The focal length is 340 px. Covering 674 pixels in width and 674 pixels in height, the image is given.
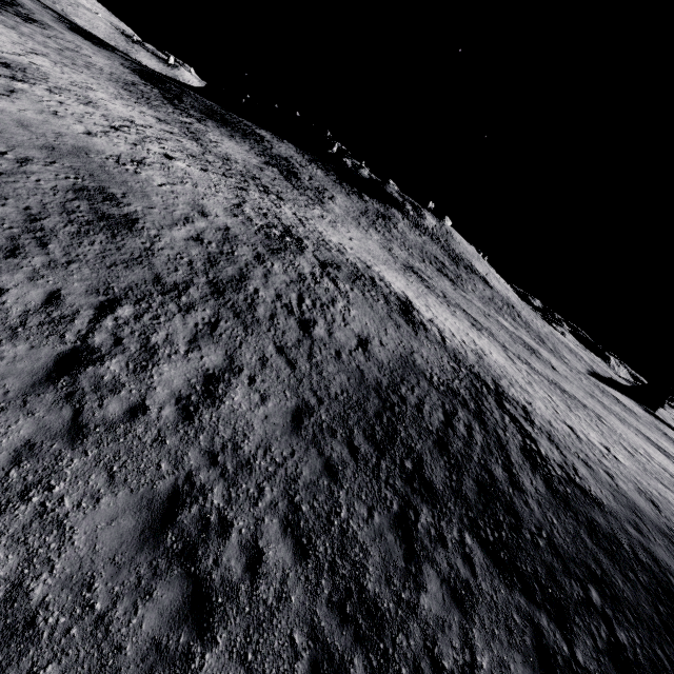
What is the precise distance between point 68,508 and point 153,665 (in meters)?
2.83

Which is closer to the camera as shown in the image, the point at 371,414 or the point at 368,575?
the point at 368,575

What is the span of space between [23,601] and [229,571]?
2940 mm

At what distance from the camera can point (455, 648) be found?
7152mm

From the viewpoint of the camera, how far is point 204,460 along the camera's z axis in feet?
25.2

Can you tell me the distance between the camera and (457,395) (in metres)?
16.1

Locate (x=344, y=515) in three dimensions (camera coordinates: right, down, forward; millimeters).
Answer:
(195, 4403, 8312)

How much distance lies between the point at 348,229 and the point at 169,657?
44.1m

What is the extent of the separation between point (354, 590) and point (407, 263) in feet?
150

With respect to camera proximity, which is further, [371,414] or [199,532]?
[371,414]

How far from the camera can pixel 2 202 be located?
33.7ft

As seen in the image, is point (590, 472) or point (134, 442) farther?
point (590, 472)

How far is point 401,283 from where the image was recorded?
32.5 m

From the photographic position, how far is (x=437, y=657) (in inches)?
270

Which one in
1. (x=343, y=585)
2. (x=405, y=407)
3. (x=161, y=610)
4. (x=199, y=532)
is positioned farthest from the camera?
(x=405, y=407)

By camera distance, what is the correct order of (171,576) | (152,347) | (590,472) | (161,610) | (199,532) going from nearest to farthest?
1. (161,610)
2. (171,576)
3. (199,532)
4. (152,347)
5. (590,472)

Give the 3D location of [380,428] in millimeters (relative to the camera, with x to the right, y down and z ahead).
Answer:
(1493, 3113, 11516)

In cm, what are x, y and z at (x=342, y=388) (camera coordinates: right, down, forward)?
(21, 185, 1220)

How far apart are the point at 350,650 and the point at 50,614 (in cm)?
495

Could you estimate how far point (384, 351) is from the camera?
16062 millimetres

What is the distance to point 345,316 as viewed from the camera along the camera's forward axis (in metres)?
16.9

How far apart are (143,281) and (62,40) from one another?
59869 millimetres

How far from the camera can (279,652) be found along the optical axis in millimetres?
5773
